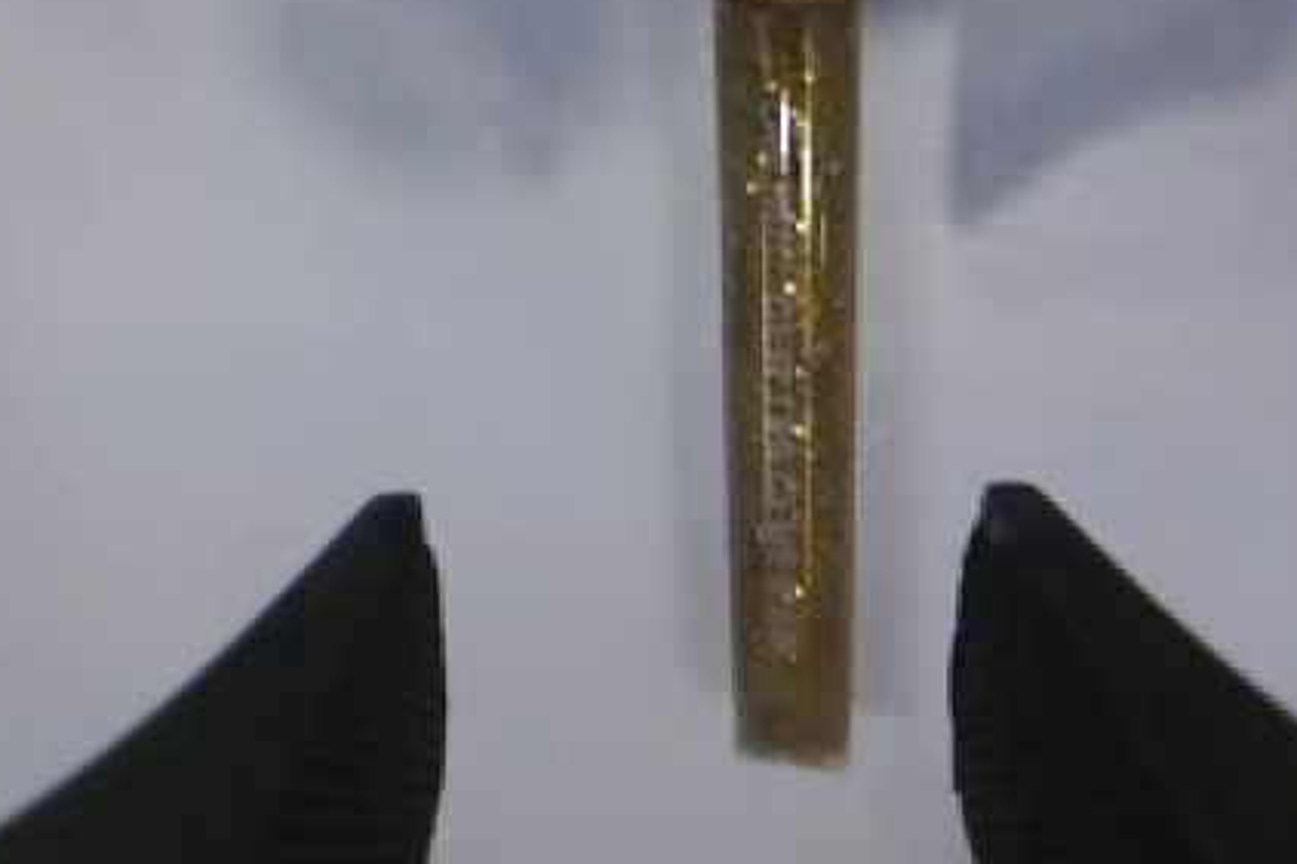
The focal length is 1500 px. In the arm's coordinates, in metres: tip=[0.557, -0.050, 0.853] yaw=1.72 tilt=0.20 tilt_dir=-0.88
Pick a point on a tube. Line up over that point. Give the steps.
Tube: at (788, 182)
Where the gripper would land: (746, 281)
Error right in the image ≈ 0.004 m
Error up in the image ≈ 0.011 m
Image right, in the arm's axes = (cos(yaw), sin(yaw)) = (cos(1.72), sin(1.72)) = (-0.149, 0.989)
Image up, in the arm's axes = (-sin(yaw), cos(yaw)) = (-0.989, -0.149)
Move = error right * image right + error up * image up = 0.004 * (-0.149, 0.989) + 0.011 * (-0.989, -0.149) = (-0.011, 0.002) m
Target = tip + move = (0.557, -0.050) + (-0.011, 0.002) = (0.546, -0.048) m
Distance to move = sqrt((-0.011)^2 + 0.002^2) = 0.011 m
Lined up already (within 0.02 m)? 0.011 < 0.02, so yes
